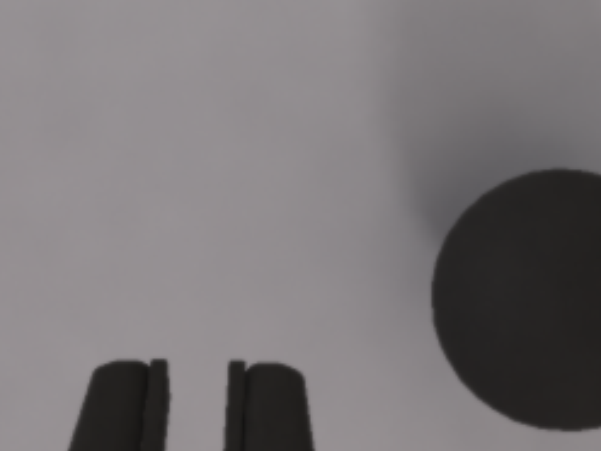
Q1. I'd like the distance from the camera to the ball at (565, 299).
A1. 0.200 meters

Q2. distance from camera to the surface at (558, 318)?
A2. 0.200 meters

Q3. the depth at the surface at (517, 238)?
A3. 0.205 meters

Q4. Could you estimate how far the surface at (93, 250) is from the camera?
A4. 0.230 meters

Q5. i need the depth for the surface at (447, 243)
A5. 0.218 meters

Q6. Checking: how far is the surface at (311, 124) from my camera right now?
A6. 0.227 meters

Q7. Can you measure the surface at (447, 243) to the surface at (93, 250)?
A7. 0.061 meters

Q8. Give me the direct distance from the surface at (558, 318) to the ball at (565, 299).
A8. 0.003 meters

